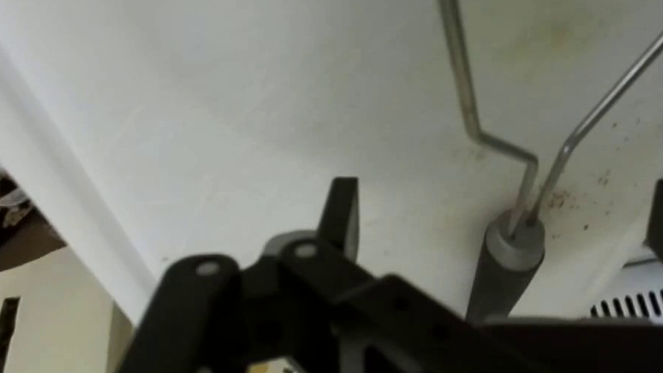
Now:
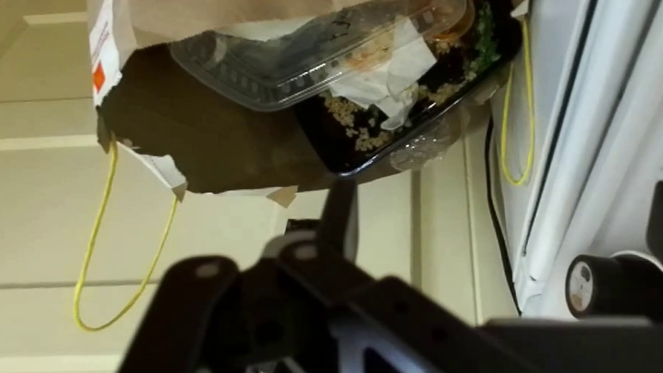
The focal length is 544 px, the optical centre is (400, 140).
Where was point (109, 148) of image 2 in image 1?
out of view
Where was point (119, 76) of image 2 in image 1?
out of view
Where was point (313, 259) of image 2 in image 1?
on the gripper
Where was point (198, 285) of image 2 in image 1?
on the gripper
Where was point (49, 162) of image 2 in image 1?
out of view
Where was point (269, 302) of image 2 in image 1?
on the gripper
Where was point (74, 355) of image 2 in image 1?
out of view
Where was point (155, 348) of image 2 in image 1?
on the gripper
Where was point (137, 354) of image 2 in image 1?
on the gripper
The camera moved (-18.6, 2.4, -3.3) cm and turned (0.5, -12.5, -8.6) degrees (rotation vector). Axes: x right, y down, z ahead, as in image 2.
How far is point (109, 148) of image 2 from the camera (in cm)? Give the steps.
Match in image 1: out of view, so can't triangulate
Estimated depth ≈ 35.9 cm
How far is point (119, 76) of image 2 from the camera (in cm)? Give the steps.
Match in image 1: out of view, so can't triangulate
Estimated depth ≈ 29.6 cm
